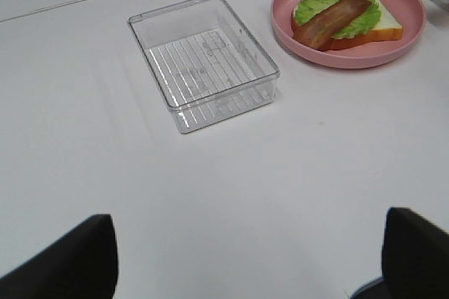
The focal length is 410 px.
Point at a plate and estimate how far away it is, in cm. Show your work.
Location: (401, 1)
Opposite edges: (271, 19), (425, 19)
Span in pixels = 425 - 271 = 154 px
Actual span ≈ 20.3 cm
Depth = focal length · actual span / span in pixels = 410 · 20.3 / 154 = 54.0 cm
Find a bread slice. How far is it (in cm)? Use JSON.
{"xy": [388, 28], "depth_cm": 54.6}
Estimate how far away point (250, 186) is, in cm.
41.9
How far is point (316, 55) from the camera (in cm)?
51.9
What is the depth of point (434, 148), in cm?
44.2
